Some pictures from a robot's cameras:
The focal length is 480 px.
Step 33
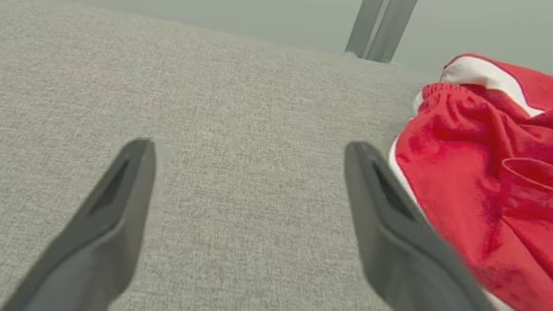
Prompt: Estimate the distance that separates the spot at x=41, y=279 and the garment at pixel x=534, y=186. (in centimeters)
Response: 26 centimetres

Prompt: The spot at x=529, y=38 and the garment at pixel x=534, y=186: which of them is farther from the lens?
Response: The spot at x=529, y=38

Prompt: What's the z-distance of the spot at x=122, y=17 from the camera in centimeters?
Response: 41 centimetres

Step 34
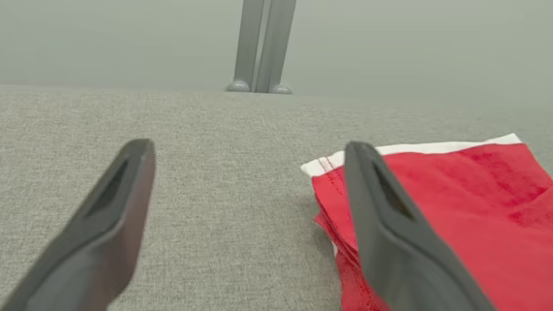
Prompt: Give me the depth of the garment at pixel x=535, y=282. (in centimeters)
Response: 24 centimetres

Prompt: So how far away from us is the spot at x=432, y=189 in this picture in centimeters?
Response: 28 centimetres

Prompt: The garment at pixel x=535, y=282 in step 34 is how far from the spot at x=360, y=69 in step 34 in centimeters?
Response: 60 centimetres

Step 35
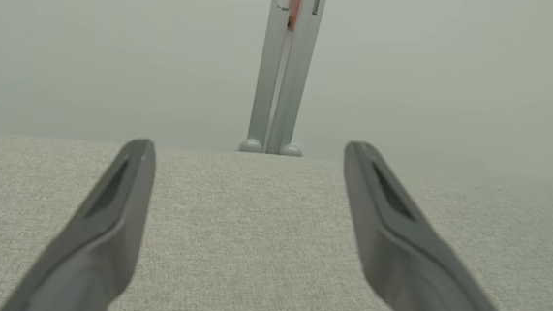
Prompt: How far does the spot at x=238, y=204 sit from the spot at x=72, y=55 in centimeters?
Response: 46 centimetres

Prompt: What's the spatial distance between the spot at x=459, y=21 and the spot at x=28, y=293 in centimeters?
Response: 83 centimetres

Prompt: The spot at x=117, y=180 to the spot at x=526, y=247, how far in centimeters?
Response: 41 centimetres

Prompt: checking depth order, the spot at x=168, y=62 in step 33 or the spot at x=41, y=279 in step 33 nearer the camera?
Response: The spot at x=41, y=279 in step 33

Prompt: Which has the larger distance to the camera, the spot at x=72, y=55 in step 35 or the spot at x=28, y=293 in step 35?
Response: The spot at x=72, y=55 in step 35

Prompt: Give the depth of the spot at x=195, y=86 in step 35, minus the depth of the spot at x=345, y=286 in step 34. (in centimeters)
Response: 51 centimetres

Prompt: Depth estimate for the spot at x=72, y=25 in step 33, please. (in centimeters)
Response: 37 centimetres

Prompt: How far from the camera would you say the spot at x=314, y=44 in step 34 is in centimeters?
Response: 75 centimetres

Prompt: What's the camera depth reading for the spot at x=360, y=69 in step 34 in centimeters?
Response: 80 centimetres

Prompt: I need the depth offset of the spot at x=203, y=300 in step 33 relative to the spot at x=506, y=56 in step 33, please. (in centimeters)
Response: -58 centimetres

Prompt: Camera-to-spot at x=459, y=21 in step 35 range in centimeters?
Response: 78 centimetres

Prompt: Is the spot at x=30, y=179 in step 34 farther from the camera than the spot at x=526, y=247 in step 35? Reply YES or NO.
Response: NO

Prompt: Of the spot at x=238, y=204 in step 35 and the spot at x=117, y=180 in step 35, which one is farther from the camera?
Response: The spot at x=238, y=204 in step 35

